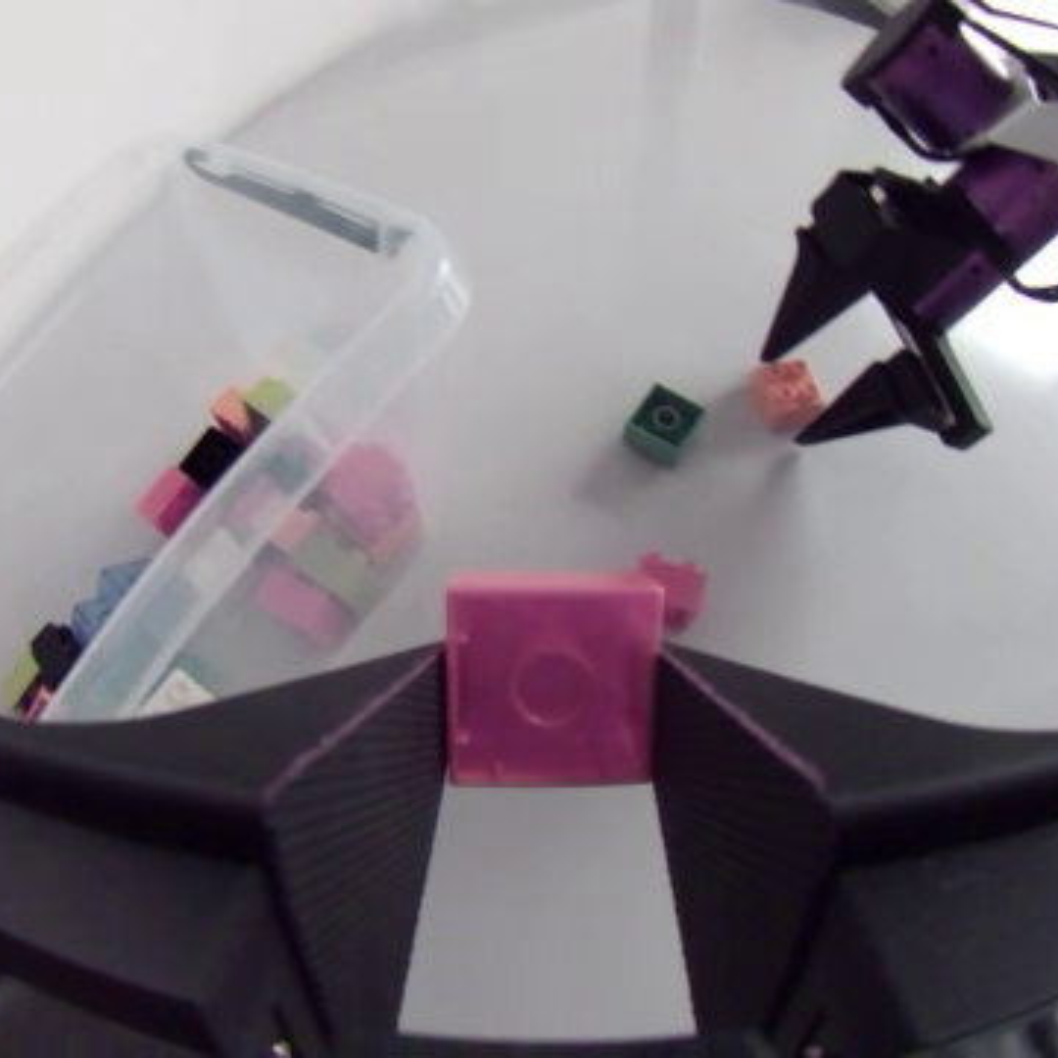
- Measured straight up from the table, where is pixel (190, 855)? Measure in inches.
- Its height is 10.2 in.
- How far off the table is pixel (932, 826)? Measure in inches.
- It's 10.2 in up.
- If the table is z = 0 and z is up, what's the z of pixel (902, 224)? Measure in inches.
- It's 5.8 in up.
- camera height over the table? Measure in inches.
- The camera is at 12.0 in.
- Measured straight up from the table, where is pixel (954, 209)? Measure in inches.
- It's 6.0 in up.
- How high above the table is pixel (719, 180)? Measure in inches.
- It's 0.0 in up.
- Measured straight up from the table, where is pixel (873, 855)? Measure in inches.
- It's 10.1 in up.
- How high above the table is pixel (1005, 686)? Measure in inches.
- It's 0.0 in up.
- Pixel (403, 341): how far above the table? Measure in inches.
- Its height is 6.6 in.
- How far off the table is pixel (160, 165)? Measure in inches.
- Its height is 6.6 in.
